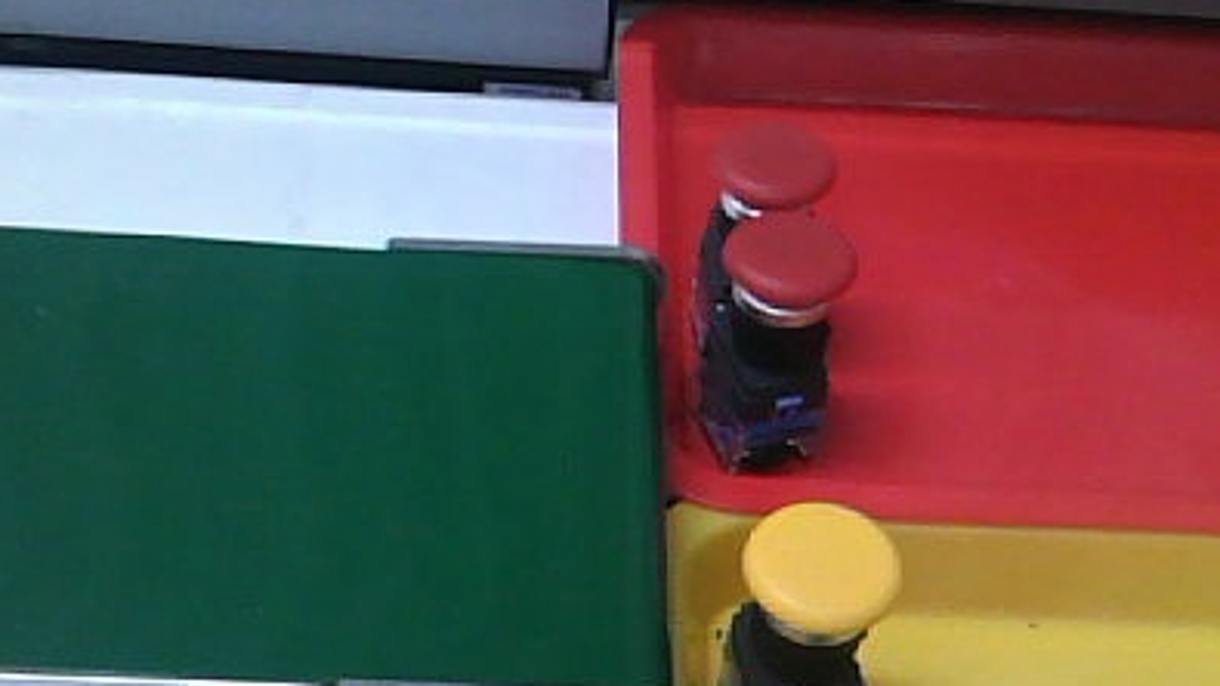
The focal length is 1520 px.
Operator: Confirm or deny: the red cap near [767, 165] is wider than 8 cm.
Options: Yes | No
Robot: No
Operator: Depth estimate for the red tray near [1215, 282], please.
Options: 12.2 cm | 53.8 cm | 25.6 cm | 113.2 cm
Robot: 53.8 cm
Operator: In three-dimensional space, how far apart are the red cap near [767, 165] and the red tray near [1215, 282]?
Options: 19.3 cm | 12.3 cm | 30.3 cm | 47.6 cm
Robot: 19.3 cm
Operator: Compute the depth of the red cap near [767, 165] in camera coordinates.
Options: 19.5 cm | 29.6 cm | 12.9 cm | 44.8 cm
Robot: 44.8 cm
